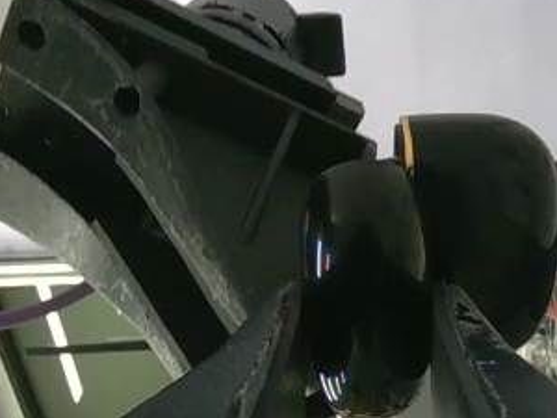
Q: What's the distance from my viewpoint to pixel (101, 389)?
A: Pixel (101, 389) sits about 3566 millimeters away.
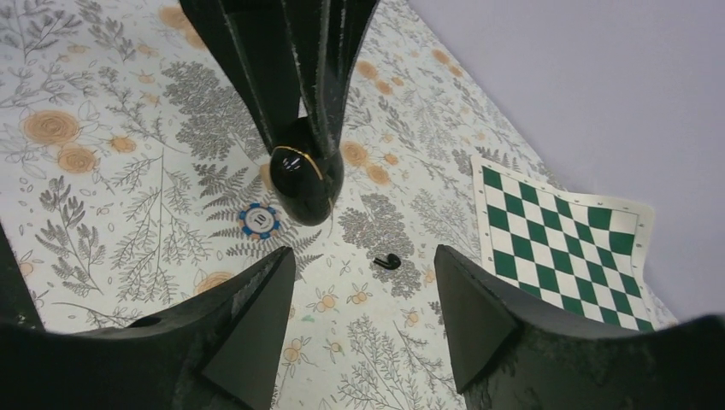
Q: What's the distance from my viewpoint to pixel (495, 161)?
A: Pixel (495, 161) sits about 603 millimeters away.
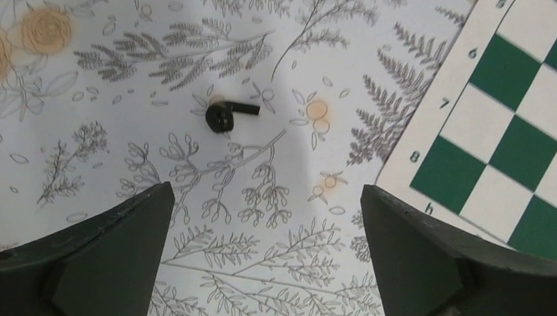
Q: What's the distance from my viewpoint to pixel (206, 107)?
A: Pixel (206, 107) sits about 204 millimeters away.
